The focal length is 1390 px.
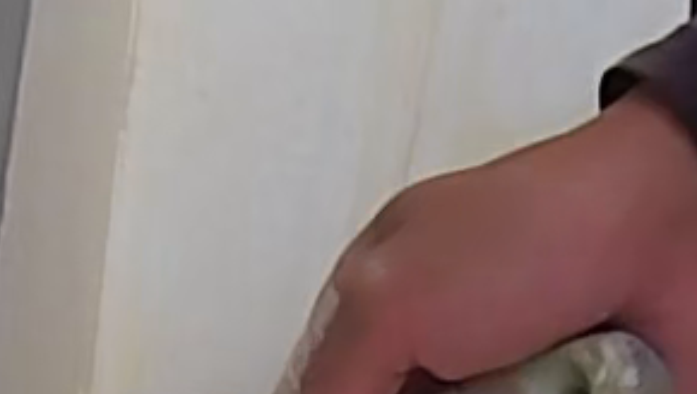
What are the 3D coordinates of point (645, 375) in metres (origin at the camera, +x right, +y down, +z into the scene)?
(0.063, 0.038, 0.295)

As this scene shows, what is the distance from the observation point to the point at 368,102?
1.604 ft

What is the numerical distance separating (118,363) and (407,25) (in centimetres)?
15.7

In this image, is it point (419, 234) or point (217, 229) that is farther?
point (217, 229)

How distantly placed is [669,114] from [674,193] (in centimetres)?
1.7

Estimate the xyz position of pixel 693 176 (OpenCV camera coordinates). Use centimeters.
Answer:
(7.3, -0.4, 29.3)

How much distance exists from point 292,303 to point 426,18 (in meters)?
0.115

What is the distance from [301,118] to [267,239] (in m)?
0.044

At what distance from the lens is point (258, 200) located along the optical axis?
478 mm

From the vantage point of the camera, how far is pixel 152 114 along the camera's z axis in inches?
18.98

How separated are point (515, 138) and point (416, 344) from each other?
0.192m

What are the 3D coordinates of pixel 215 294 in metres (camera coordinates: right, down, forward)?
(-0.045, 0.033, 0.467)

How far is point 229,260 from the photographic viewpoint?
47.2 cm

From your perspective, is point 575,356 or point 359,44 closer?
point 575,356

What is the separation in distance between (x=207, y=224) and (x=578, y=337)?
0.198 meters

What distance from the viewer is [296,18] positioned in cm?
49.6

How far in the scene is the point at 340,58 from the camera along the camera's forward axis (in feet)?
1.614

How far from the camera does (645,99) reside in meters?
0.298

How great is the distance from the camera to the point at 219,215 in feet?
1.559

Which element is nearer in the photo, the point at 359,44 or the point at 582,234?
the point at 582,234

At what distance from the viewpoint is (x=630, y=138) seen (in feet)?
0.972
